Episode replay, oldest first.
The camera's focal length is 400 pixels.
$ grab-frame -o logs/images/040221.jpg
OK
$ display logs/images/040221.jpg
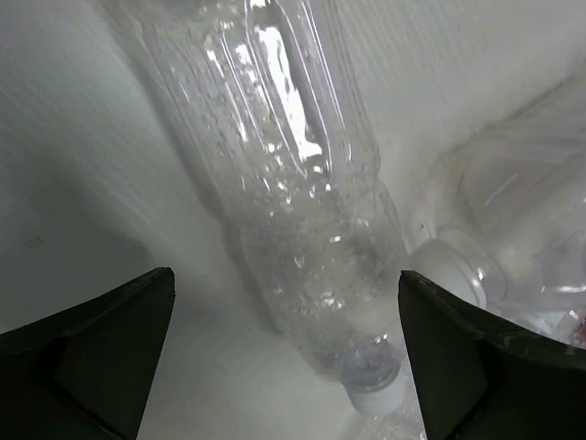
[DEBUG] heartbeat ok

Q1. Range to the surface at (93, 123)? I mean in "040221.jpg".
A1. 0.152 metres

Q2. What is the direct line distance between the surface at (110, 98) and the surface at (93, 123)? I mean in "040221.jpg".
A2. 0.011 metres

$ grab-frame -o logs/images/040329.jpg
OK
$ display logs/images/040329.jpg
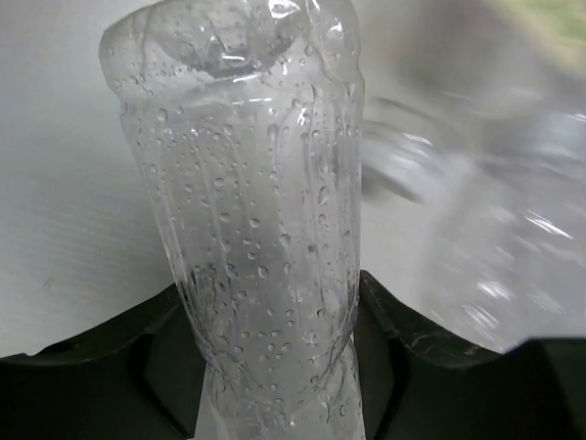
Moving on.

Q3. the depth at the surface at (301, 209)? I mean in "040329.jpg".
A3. 0.105 metres

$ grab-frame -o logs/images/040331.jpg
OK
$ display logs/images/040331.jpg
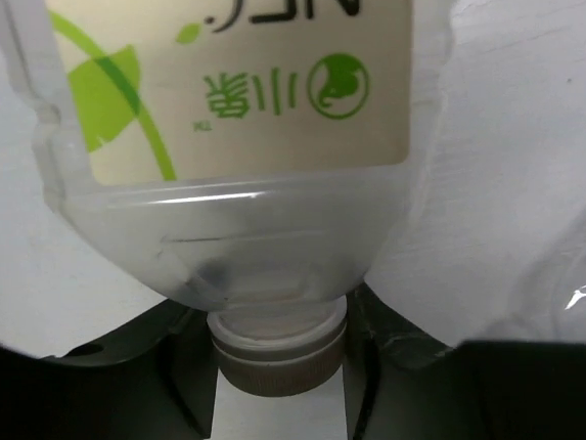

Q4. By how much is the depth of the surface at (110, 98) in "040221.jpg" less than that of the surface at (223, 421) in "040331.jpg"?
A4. 0.033 metres

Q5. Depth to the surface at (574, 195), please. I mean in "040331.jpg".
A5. 0.139 metres

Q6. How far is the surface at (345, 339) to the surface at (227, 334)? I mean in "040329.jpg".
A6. 0.036 metres

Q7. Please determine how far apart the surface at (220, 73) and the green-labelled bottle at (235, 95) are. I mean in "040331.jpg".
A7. 0.004 metres

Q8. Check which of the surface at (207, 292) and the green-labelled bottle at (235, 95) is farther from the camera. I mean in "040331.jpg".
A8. The surface at (207, 292)

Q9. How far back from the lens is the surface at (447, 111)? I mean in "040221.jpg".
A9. 0.210 metres

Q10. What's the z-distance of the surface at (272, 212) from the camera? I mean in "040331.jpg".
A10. 0.077 metres

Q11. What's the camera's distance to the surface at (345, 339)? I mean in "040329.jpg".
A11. 0.123 metres

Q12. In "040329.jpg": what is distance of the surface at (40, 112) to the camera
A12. 0.186 metres

